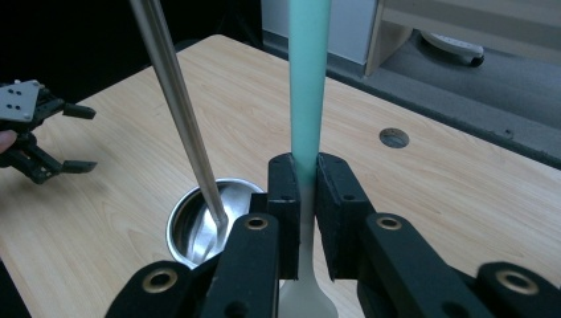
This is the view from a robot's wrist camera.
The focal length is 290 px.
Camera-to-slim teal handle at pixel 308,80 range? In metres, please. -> ~0.08 metres
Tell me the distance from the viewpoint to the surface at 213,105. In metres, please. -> ~0.56 metres
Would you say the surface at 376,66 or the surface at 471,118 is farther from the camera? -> the surface at 376,66
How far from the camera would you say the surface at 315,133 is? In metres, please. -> ~0.09 metres
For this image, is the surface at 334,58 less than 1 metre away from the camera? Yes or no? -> no
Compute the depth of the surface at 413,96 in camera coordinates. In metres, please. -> ~1.52 metres
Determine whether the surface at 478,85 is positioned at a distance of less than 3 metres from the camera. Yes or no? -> yes
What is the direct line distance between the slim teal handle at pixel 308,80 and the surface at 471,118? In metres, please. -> ~1.62 metres
